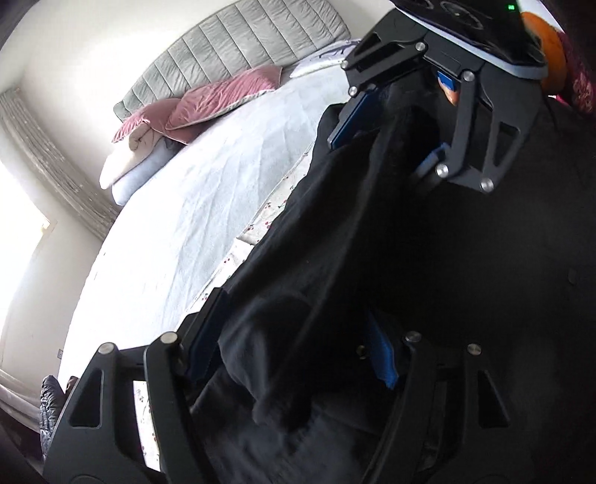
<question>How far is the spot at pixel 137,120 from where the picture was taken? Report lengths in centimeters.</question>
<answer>97.6 centimeters</answer>
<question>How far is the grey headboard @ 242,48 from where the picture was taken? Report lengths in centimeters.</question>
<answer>96.3 centimeters</answer>
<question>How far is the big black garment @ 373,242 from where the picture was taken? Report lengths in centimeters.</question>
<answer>10.2 centimeters</answer>
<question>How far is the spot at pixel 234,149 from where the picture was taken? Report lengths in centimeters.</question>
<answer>54.7 centimeters</answer>
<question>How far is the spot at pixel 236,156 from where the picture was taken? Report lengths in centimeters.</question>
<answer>50.0 centimeters</answer>
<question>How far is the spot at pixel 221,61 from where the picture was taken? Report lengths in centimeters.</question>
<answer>100.6 centimeters</answer>
